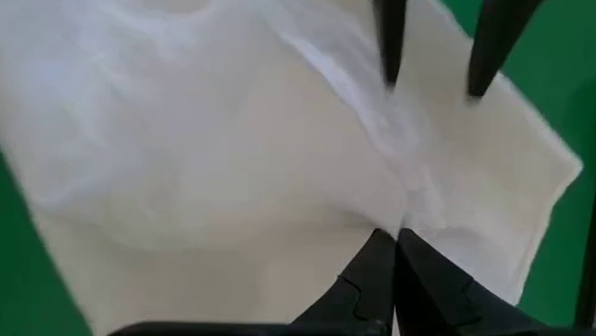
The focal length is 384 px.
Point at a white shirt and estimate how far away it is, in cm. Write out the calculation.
Location: (404, 218)
Edge pixels: (1, 150), (572, 150)
Size in the image = 572 - 1 = 571 px
Actual size ≈ 41.5 cm
Depth = focal length * actual size / size in the image = 384 * 41.5 / 571 = 27.9 cm
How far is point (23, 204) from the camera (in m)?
0.225
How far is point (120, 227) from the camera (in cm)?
23.8
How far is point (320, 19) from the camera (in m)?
0.279
